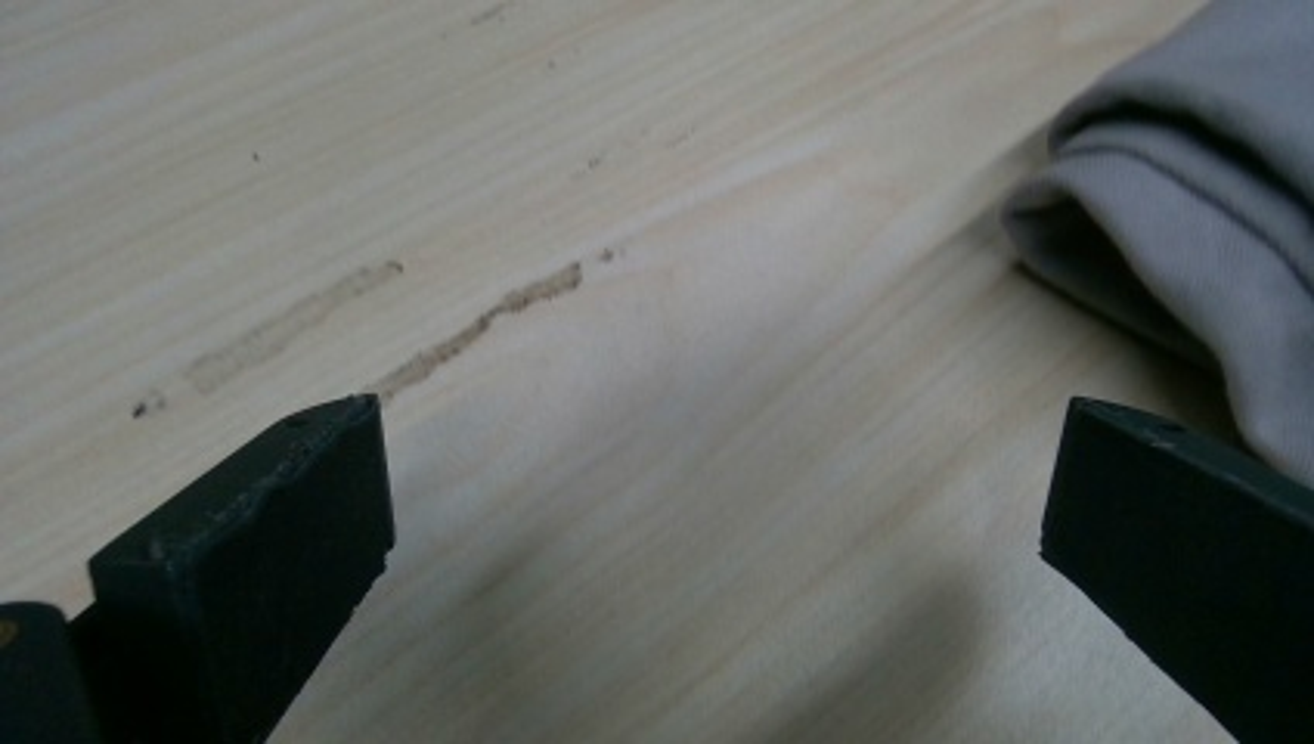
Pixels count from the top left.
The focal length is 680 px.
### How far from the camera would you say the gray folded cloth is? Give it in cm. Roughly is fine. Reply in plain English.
The camera is 11 cm from the gray folded cloth.

